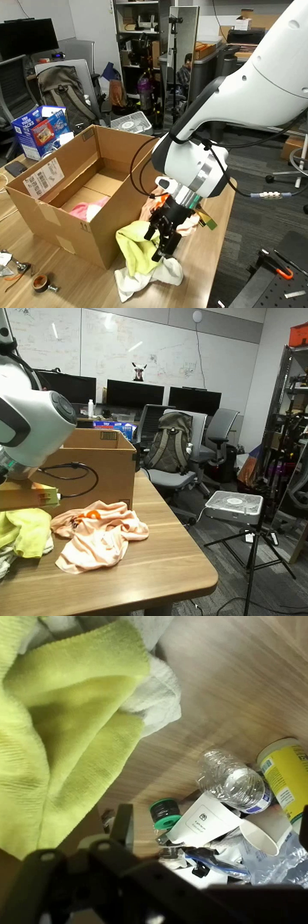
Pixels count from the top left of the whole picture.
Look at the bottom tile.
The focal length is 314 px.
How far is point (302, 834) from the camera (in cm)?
15.8
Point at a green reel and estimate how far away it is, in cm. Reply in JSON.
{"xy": [164, 814], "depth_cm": 48.6}
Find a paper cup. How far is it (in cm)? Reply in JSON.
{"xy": [271, 823], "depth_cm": 57.4}
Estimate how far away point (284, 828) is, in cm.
57.4
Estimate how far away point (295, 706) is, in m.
0.394
